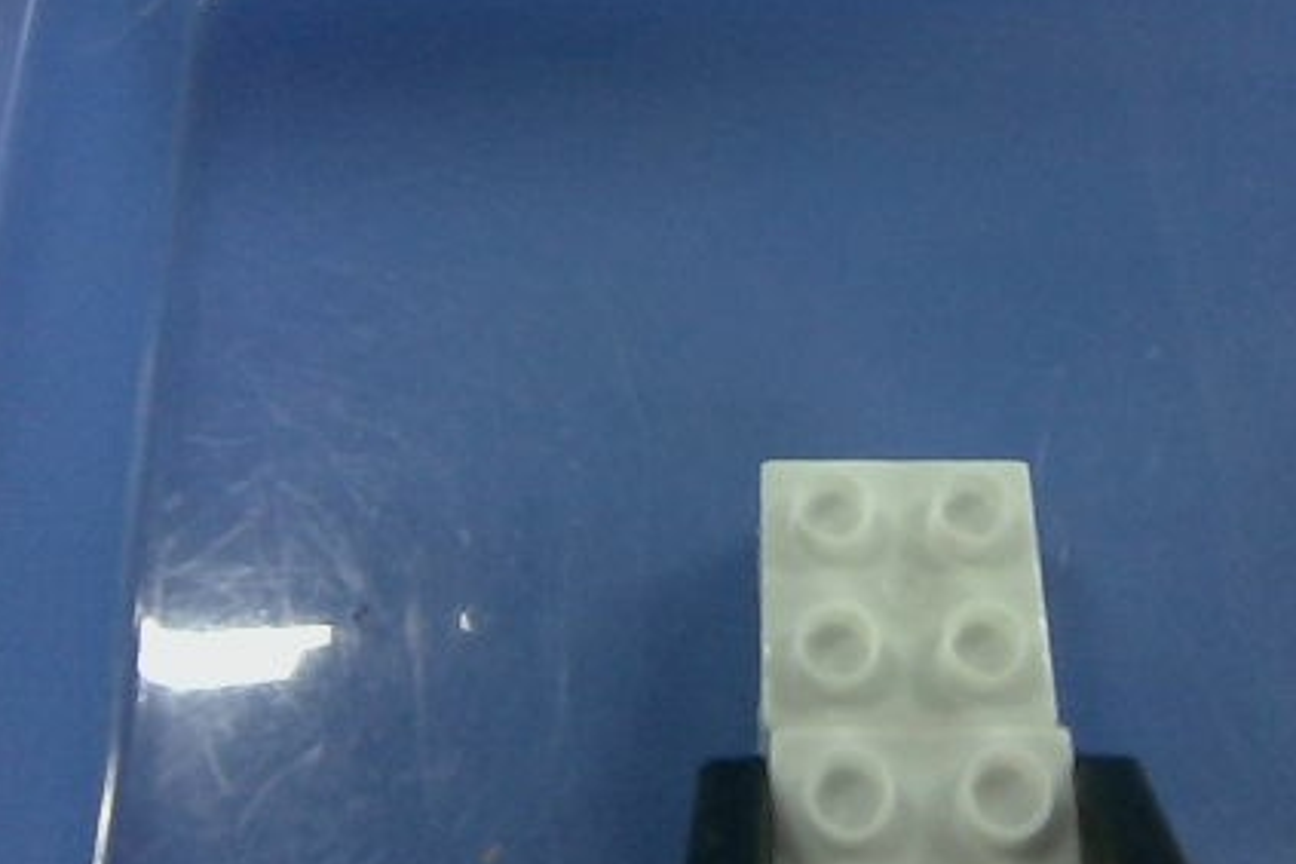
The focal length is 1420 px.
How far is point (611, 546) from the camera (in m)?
0.182
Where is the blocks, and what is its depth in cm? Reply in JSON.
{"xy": [902, 614], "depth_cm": 15.9}
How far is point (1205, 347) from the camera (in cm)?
20.3
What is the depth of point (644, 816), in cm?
16.4
